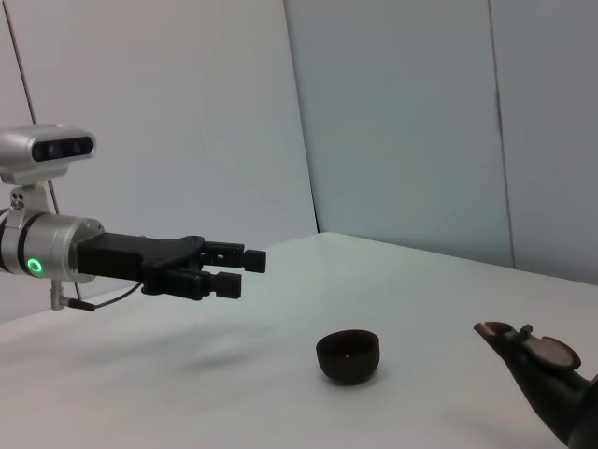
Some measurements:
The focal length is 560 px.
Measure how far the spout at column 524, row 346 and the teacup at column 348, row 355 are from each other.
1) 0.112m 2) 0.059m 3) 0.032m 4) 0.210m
4
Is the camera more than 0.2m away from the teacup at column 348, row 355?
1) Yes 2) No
1
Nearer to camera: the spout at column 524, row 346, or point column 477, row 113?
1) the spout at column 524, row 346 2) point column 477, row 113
1
